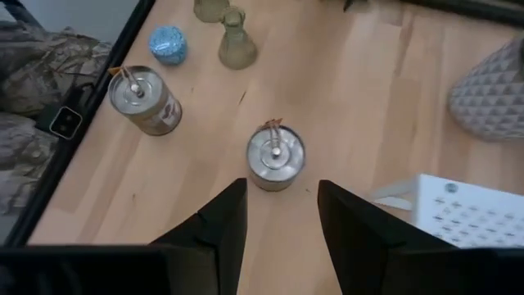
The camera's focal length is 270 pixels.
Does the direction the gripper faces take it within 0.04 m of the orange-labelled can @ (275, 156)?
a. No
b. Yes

a

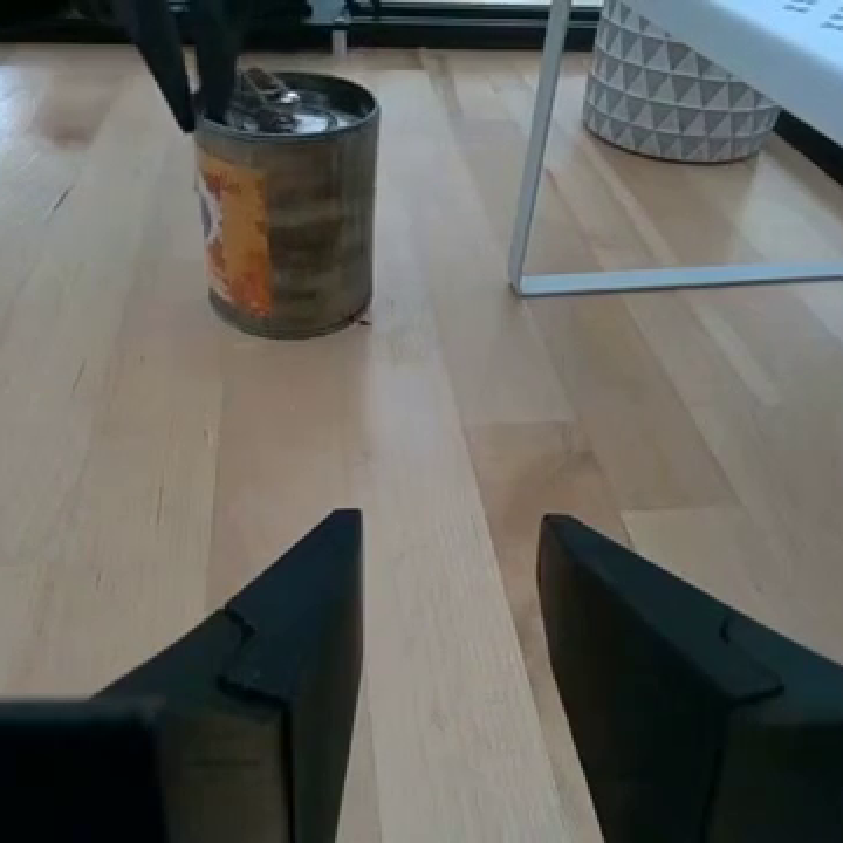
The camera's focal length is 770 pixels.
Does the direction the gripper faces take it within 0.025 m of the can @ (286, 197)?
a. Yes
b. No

b

